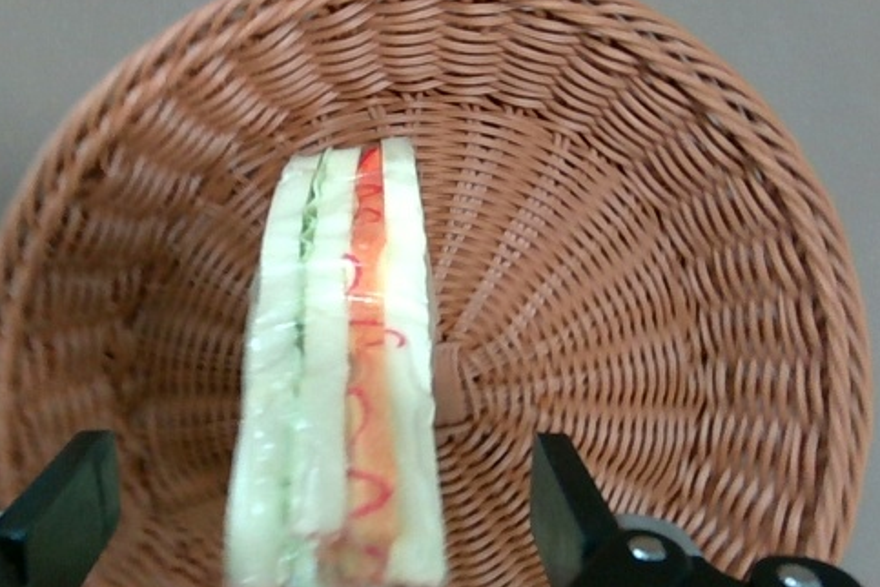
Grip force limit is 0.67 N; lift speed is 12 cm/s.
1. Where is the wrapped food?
The wrapped sandwich is in the wicker basket.
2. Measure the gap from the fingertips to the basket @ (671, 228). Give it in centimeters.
16.6 centimetres
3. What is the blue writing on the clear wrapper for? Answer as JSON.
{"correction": "The writing on the wrapper is red, not blue", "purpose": "unclear"}
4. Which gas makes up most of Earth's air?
Nitrogen
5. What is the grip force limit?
0.67 N
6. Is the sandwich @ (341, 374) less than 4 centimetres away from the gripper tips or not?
yes
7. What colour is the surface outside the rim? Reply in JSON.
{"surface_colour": "grey"}
